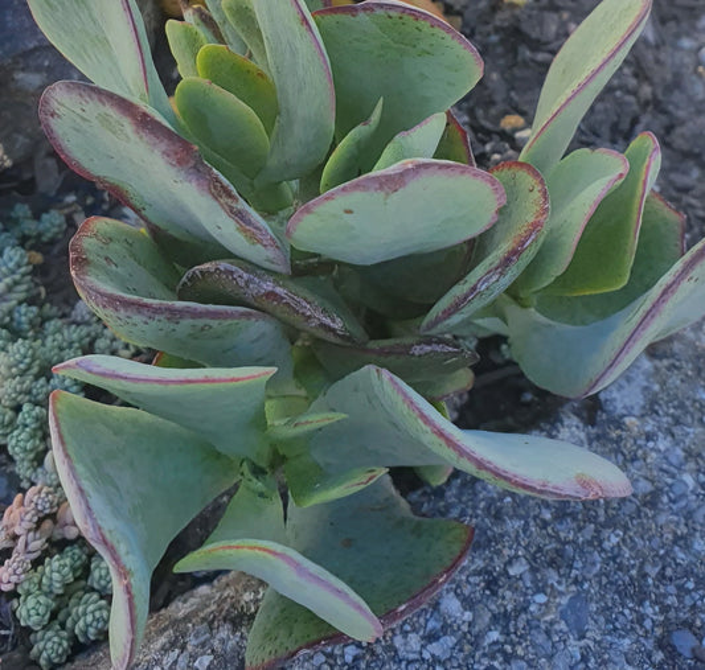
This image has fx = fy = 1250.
Operator: Hey, how wide's the fleshy leaf near (441, 443)? Use a full sentence.
Robot: Measured across, the fleshy leaf near (441, 443) comes to 4.5 cm.
Operator: Range to the fleshy leaf near (441, 443)? Use a full sentence.
Robot: The estimated depth of the fleshy leaf near (441, 443) from the camera is 32.8 cm.
